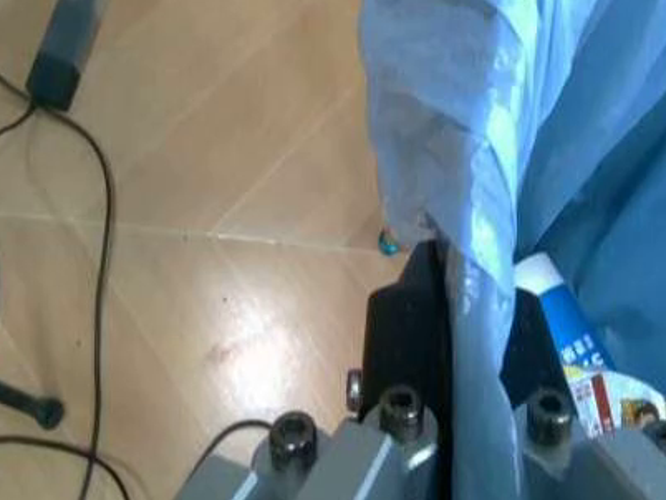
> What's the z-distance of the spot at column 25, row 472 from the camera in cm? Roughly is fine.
78
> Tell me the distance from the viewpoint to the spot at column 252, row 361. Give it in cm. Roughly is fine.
83
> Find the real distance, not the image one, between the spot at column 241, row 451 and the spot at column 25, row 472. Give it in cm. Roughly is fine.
29
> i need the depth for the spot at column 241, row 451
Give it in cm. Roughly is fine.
80
